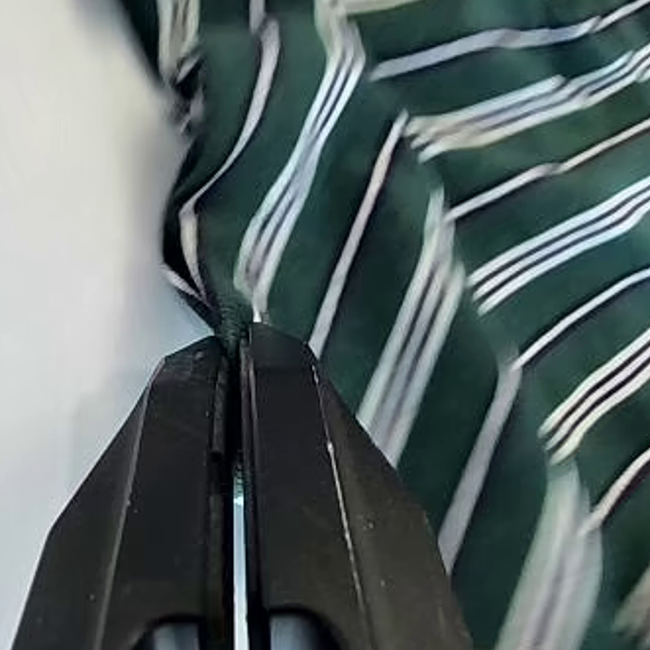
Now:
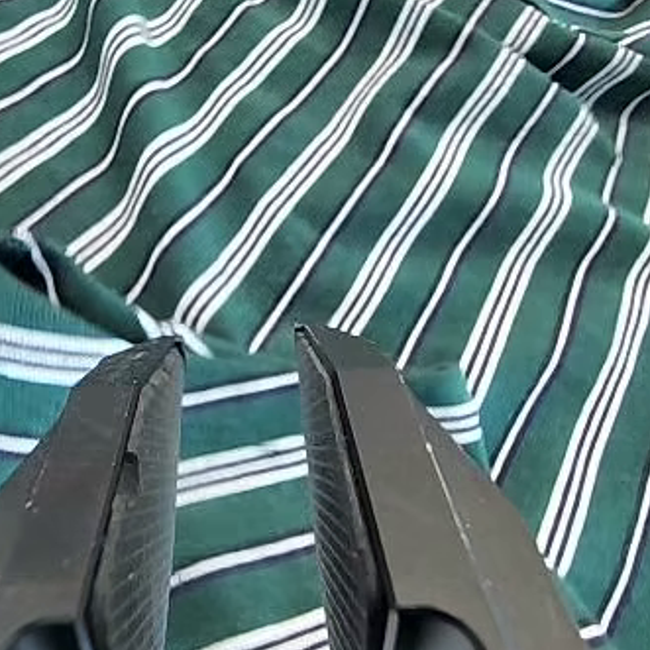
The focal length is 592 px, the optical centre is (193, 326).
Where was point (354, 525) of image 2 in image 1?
on the gripper
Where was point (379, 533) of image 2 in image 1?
on the gripper
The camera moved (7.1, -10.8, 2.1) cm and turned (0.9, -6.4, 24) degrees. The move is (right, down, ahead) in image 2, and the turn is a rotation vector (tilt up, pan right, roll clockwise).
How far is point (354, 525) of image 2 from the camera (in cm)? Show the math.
Match in image 1: it moves with the camera, so can't triangulate
Estimated depth ≈ 6.1 cm
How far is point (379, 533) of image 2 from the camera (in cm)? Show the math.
Match in image 1: it moves with the camera, so can't triangulate
Estimated depth ≈ 5.8 cm
